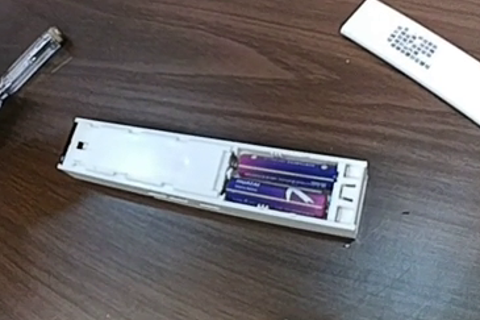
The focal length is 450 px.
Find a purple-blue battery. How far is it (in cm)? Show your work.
Position in the image: (241, 191)
Edges: (225, 187), (326, 206)
Apparent span = √((326 - 225)² + (206 - 187)²) = 103 px
Actual span ≈ 4.3 cm
Distance from the camera = focal length × actual span / apparent span = 450 × 4.3 / 103 = 18.8 cm
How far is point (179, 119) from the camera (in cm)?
23.8
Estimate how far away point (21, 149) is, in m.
0.268
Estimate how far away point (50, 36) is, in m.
0.285
